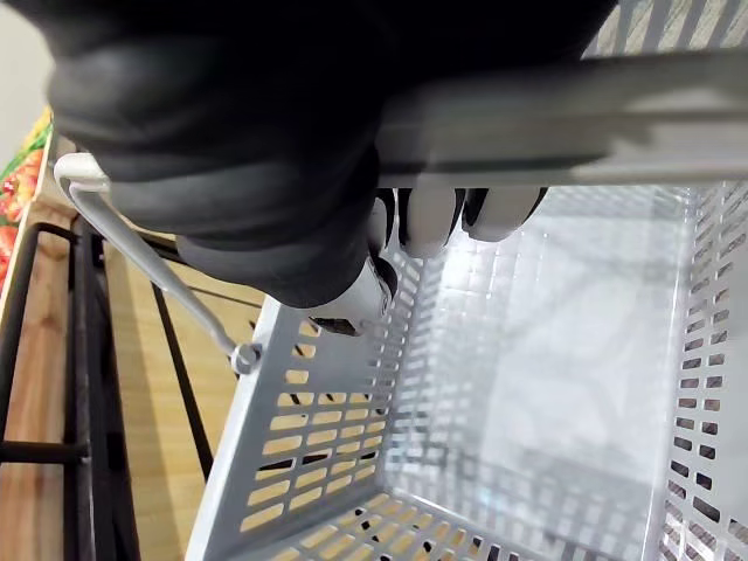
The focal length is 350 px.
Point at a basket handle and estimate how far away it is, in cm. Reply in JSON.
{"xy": [655, 105], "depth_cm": 5.4}
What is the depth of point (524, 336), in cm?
30.7
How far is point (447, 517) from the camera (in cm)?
29.1
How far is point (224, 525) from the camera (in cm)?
18.8
